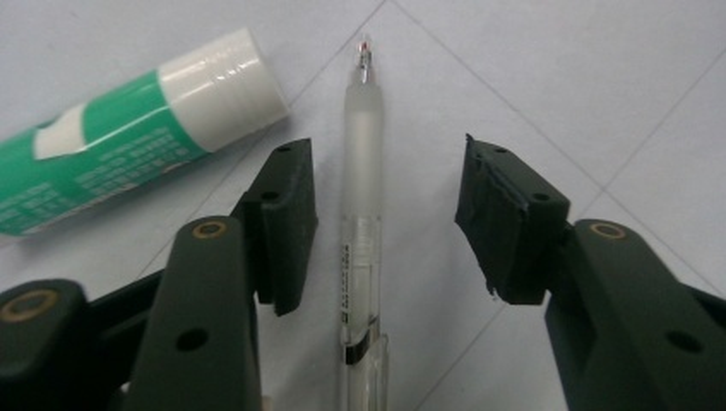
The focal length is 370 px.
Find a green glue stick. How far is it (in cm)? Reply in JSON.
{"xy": [208, 98], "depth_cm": 9.3}
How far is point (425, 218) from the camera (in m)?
0.118
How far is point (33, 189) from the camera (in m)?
0.093
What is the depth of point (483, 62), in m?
0.118
